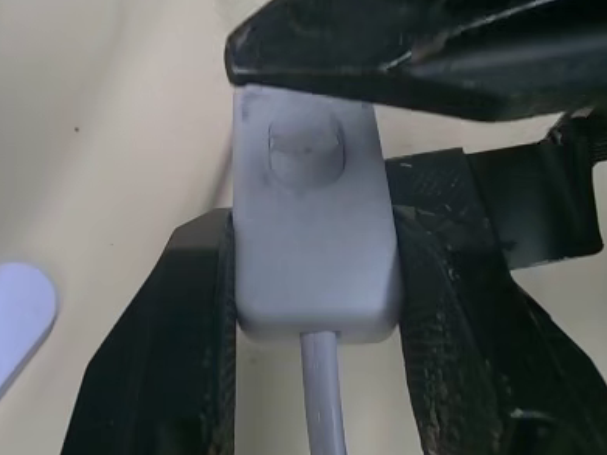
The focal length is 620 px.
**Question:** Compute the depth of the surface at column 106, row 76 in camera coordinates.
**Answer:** ~10 inches

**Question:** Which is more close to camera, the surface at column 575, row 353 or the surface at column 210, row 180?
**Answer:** The surface at column 575, row 353

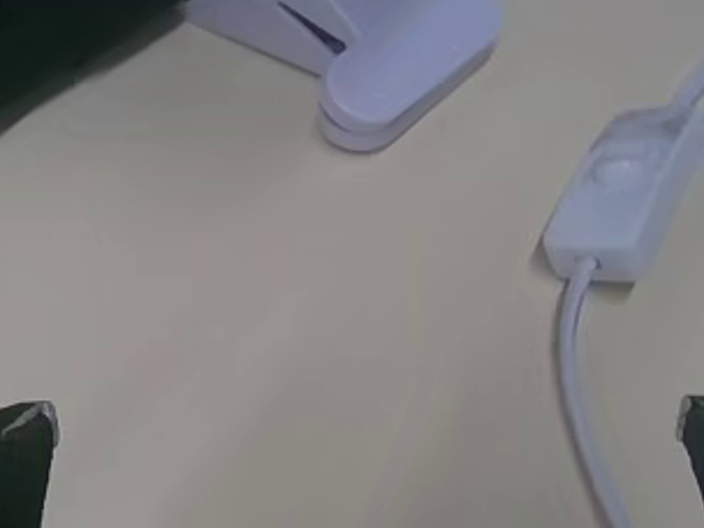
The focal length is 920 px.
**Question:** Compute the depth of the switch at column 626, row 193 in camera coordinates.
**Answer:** ~9 inches

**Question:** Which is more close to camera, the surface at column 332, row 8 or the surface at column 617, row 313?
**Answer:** The surface at column 617, row 313

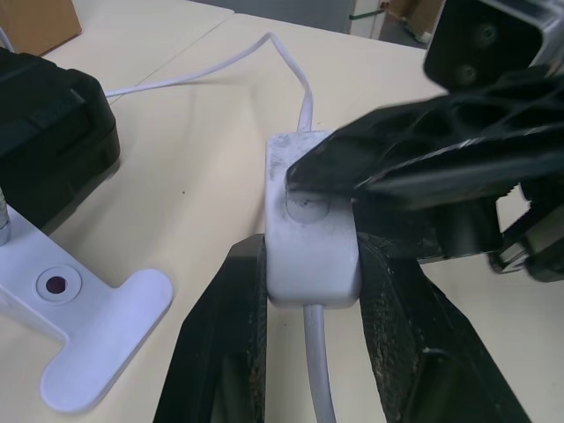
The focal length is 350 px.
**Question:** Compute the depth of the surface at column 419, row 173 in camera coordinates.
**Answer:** ~3 inches

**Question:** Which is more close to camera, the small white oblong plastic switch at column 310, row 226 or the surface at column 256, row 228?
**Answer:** The small white oblong plastic switch at column 310, row 226

